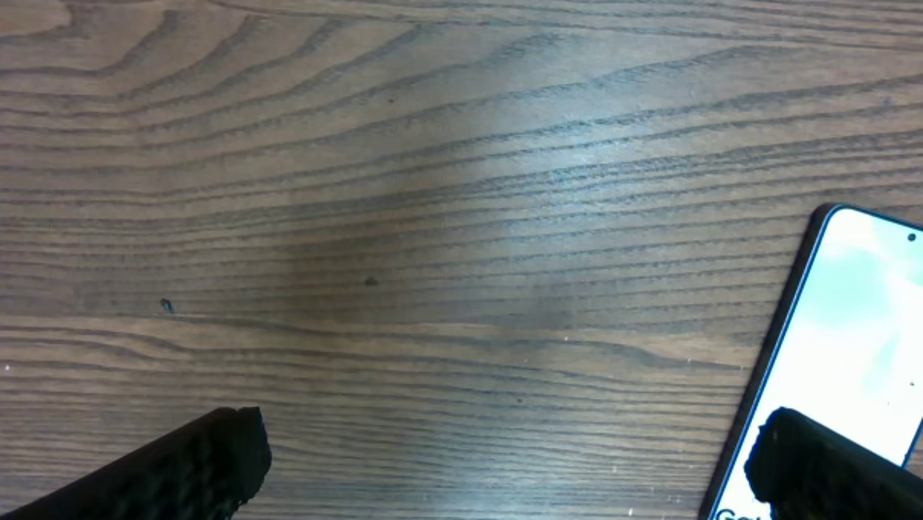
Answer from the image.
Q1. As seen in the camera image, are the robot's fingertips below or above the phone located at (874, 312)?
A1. Below.

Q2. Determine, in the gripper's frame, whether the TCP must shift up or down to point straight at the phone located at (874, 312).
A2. Down.

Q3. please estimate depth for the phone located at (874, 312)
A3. 205 millimeters.

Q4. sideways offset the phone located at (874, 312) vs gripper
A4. Right: 161 millimeters.

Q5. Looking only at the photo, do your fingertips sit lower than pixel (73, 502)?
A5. No.

